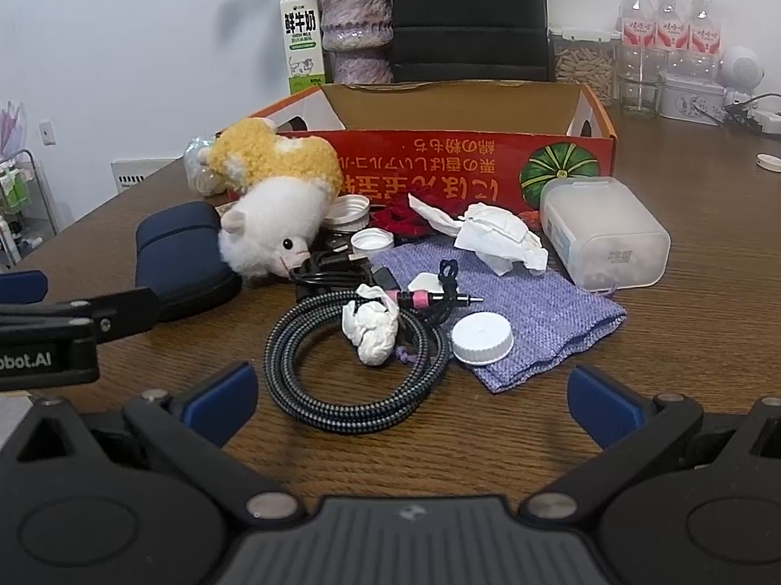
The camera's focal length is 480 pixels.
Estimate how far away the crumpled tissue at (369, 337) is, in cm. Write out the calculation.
Physical span: about 4.1 cm
Opposite edges: (368, 366), (371, 286)
Span in pixels = sqrt((371 - 368)^2 + (366 - 286)^2) = 80 px
Distance = focal length * physical span / span in pixels = 480 * 4.1 / 80 = 24.6 cm
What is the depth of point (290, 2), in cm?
77.8
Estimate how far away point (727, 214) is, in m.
0.362
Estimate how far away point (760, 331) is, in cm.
22.9
